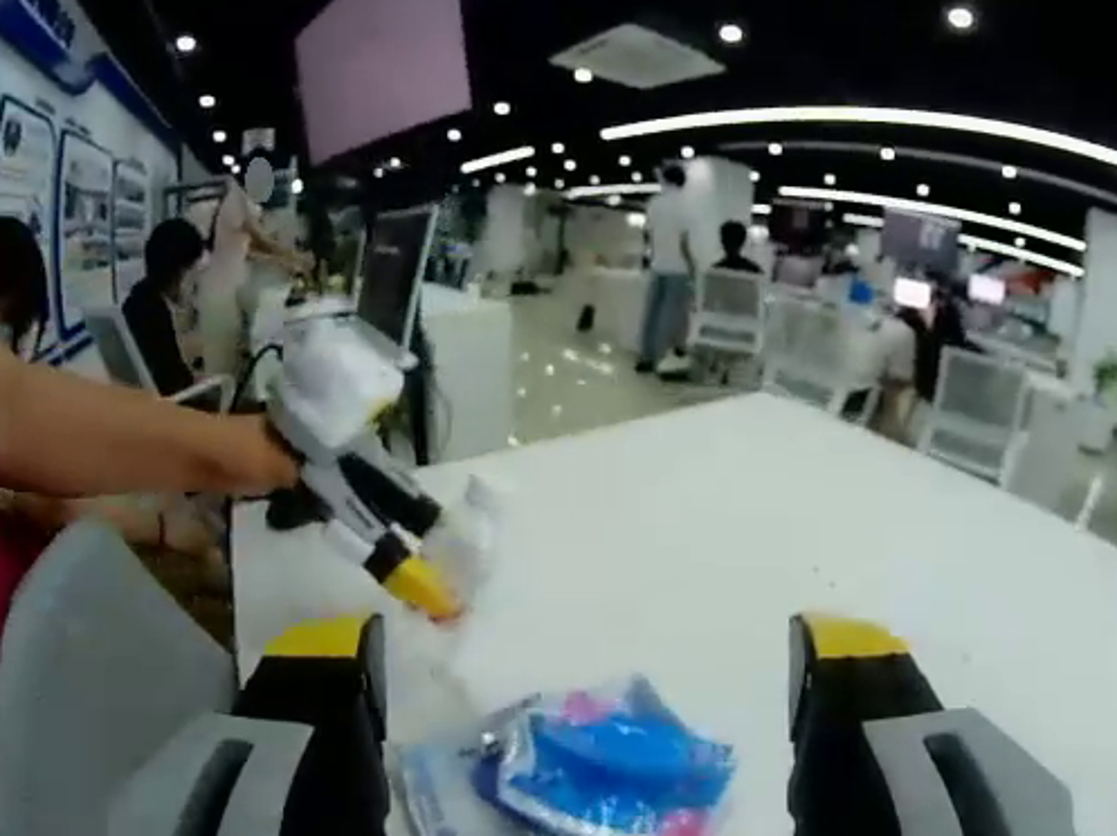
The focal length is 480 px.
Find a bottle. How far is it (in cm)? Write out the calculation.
Position in the image: (464, 544)
Opposite edges: (442, 519), (495, 557)
Span in pixels = sqrt((495 - 442)**2 + (557 - 519)**2) = 65 px
True span ~ 4.3 cm
Distance = focal length * true span / span in pixels = 480 * 4.3 / 65 = 31.8 cm
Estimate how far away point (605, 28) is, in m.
2.321
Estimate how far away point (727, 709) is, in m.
0.330
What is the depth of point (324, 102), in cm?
70.2
